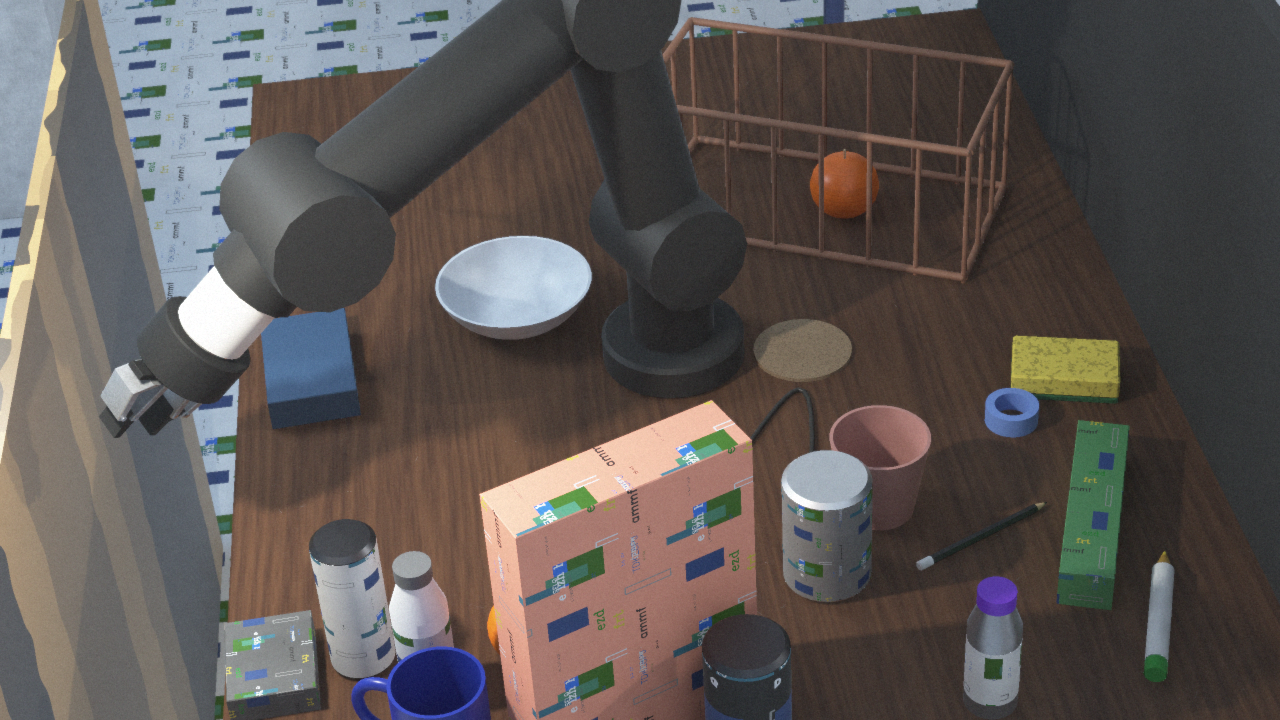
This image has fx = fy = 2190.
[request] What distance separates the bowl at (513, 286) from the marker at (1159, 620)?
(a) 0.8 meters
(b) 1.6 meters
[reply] (a)
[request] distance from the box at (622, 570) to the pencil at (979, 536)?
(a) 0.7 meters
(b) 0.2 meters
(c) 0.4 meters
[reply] (c)
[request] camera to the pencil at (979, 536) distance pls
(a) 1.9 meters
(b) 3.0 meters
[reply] (a)
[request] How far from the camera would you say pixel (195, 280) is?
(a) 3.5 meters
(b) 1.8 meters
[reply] (a)
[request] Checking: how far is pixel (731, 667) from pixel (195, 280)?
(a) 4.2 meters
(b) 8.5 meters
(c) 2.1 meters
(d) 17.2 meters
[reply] (c)
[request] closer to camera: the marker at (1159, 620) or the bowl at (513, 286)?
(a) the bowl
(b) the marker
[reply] (b)
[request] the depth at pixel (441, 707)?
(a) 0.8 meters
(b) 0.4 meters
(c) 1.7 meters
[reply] (c)
